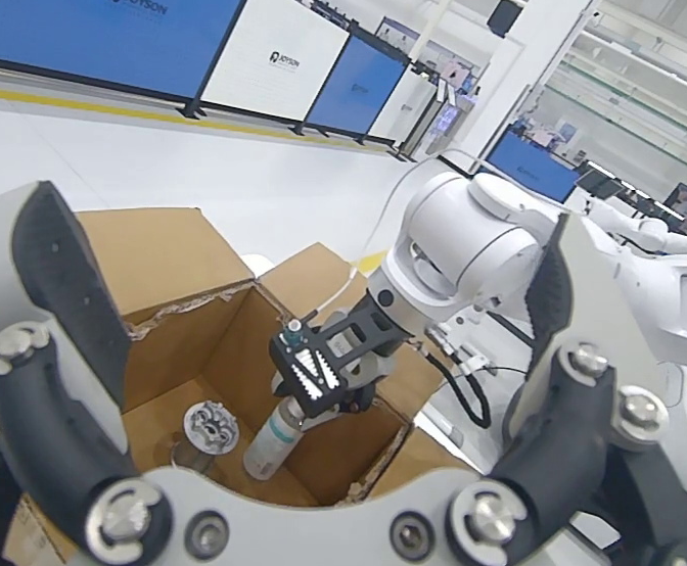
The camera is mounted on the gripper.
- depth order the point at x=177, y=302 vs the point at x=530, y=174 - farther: point at x=530, y=174
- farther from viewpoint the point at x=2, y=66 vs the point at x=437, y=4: point at x=437, y=4
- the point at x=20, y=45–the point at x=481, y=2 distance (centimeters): 740
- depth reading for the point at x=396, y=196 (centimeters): 463
